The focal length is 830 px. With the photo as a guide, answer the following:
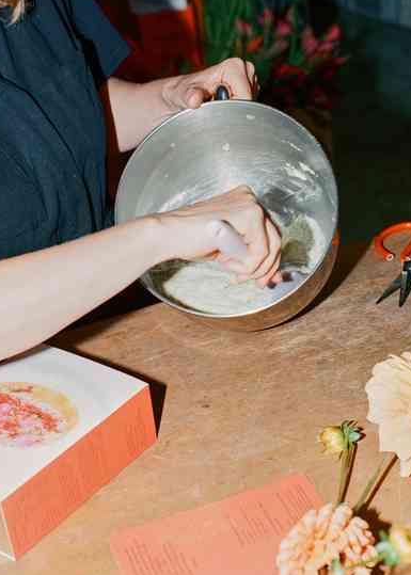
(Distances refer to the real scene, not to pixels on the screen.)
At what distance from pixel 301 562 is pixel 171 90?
82cm

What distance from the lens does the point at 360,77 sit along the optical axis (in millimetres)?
4982

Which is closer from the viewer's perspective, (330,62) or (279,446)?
(279,446)

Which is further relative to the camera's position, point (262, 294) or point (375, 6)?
point (375, 6)

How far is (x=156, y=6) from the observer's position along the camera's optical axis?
2.49 metres

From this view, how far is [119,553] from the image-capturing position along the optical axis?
0.78 m

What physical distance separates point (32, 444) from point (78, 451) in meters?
0.05

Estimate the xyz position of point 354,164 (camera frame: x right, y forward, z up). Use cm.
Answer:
(70, 388, 57)

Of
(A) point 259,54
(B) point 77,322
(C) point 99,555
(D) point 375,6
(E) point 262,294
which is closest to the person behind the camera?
(C) point 99,555

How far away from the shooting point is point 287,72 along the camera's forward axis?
249 cm

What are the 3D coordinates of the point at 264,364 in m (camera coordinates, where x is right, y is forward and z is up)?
(0.07, 1.01, -0.09)

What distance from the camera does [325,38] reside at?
103 inches

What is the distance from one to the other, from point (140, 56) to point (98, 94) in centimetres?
115

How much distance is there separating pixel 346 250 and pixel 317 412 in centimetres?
38

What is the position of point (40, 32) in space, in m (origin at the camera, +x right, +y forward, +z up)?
(-0.24, 1.20, 0.37)

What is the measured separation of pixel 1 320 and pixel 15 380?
110 mm

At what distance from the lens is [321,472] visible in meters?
0.85

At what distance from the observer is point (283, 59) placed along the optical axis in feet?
8.50

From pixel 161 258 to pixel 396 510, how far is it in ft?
1.11

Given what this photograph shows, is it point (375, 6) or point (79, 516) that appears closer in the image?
point (79, 516)

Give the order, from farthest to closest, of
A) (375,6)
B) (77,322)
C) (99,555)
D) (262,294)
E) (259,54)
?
(375,6) → (259,54) → (77,322) → (262,294) → (99,555)

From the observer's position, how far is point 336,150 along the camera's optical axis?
13.3 feet

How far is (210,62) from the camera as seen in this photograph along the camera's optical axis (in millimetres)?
2564
